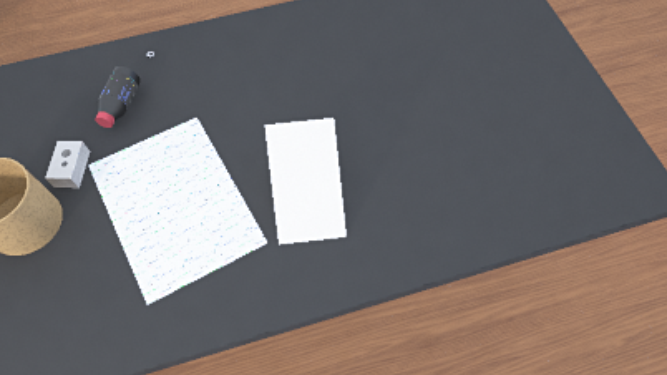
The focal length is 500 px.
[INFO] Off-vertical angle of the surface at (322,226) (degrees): 59
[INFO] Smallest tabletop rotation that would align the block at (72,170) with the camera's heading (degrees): 3
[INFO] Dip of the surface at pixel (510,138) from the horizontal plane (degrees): 0
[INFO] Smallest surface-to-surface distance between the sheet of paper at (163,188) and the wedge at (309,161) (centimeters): 2
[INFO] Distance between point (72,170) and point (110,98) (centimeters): 15
